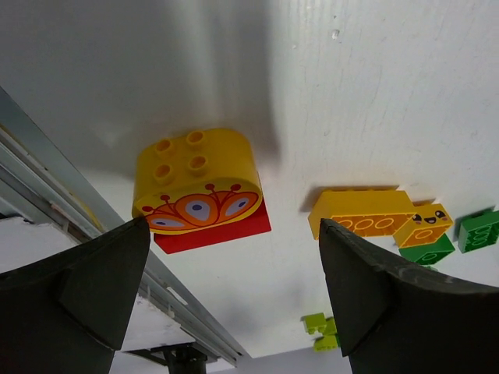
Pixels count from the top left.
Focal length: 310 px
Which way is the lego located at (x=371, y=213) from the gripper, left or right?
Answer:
right
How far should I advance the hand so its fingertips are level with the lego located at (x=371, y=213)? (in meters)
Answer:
0.031 m
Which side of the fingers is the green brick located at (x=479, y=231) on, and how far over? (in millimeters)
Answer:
right: 222 mm
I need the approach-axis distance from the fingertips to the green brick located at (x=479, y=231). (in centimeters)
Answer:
6.7 cm
